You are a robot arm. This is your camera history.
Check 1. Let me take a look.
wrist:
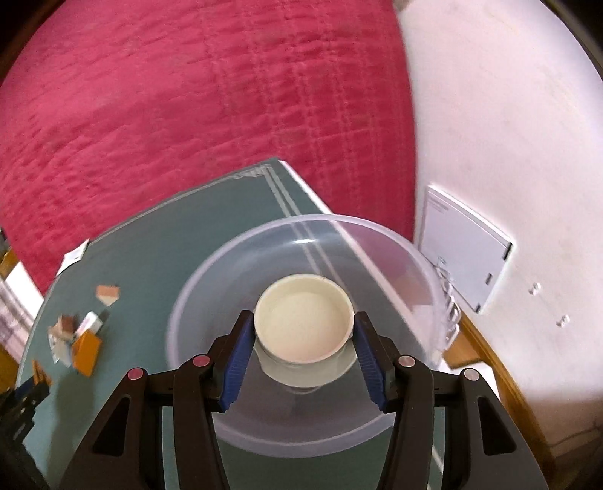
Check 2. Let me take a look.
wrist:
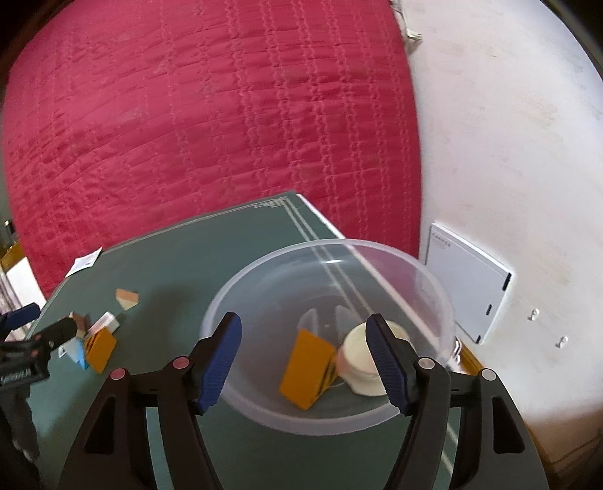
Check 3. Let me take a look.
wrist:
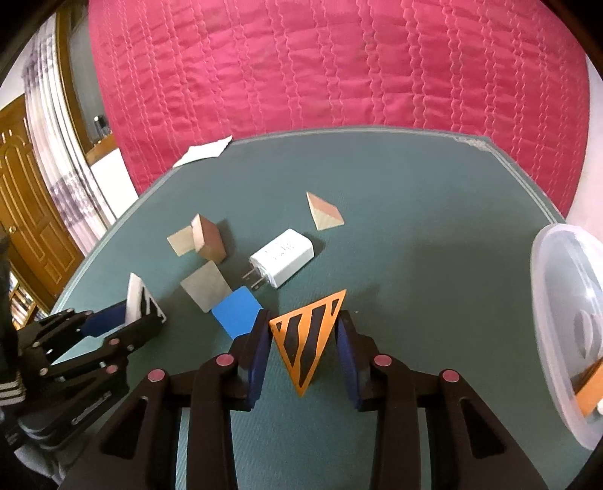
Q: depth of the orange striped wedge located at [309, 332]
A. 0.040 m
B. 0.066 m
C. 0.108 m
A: C. 0.108 m
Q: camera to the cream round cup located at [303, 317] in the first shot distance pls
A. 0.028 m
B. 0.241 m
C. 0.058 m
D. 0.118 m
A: D. 0.118 m
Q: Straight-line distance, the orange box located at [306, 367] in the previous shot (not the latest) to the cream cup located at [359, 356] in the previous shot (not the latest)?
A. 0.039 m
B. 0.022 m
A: A. 0.039 m
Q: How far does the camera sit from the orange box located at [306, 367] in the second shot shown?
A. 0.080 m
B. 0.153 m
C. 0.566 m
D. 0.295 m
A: B. 0.153 m
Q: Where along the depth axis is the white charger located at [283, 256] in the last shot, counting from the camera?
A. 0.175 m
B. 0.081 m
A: A. 0.175 m
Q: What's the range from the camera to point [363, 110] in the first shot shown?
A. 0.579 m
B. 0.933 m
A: A. 0.579 m
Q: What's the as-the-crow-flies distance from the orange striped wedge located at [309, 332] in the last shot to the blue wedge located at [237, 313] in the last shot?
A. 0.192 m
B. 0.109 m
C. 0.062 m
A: C. 0.062 m
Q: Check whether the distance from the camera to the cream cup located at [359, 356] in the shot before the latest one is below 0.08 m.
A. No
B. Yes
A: A. No
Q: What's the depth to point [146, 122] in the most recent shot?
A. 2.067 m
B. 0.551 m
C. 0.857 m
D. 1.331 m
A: B. 0.551 m
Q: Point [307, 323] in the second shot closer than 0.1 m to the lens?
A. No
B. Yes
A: A. No
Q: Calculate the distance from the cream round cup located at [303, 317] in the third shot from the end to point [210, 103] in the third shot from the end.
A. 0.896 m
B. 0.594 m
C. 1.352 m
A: B. 0.594 m
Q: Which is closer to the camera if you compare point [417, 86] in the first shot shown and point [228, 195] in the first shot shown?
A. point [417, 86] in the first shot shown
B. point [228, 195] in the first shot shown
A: B. point [228, 195] in the first shot shown
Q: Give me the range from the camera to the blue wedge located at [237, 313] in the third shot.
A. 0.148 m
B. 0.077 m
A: A. 0.148 m
